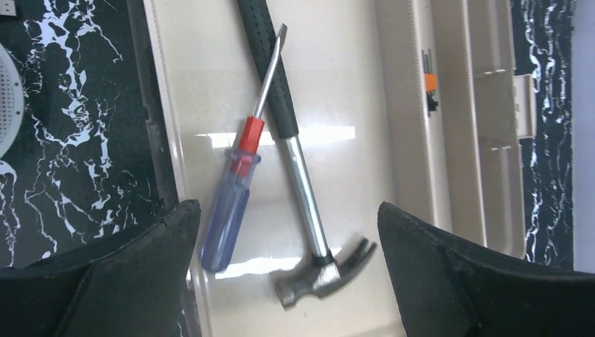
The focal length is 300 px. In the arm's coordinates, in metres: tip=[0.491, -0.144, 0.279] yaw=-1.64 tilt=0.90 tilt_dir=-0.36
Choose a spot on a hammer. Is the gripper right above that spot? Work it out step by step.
Hammer: pixel (327, 274)
Spot straight below the gripper: (257, 194)
Error right in the picture: about 0.046 m
Error up in the picture: about -0.057 m
Picture right, in the arm's axes = (cos(yaw), sin(yaw)) = (cos(-1.64), sin(-1.64)) = (-0.069, -0.998)
Picture up, in the arm's axes = (-sin(yaw), cos(yaw)) = (0.998, -0.069)
Move = error right * picture right + error up * picture up = 0.046 * (-0.069, -0.998) + (-0.057) * (0.998, -0.069) = (-0.060, -0.042) m
New position = tip + move = (0.491, -0.144) + (-0.060, -0.042) = (0.431, -0.186) m
Length of the move = sqrt((-0.060)^2 + (-0.042)^2) = 0.073 m
Lined up (within 0.02 m)? 0.073 >= 0.02, so no
